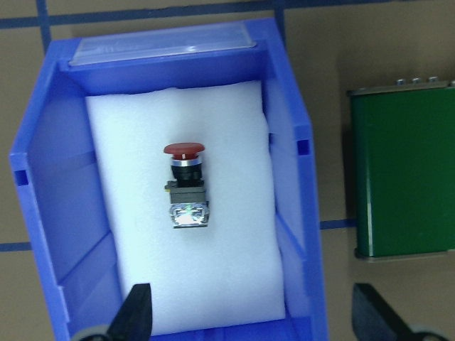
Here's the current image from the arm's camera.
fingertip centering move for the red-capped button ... 5.1 centimetres left, 6.1 centimetres up
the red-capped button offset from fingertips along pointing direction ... 13.9 centimetres
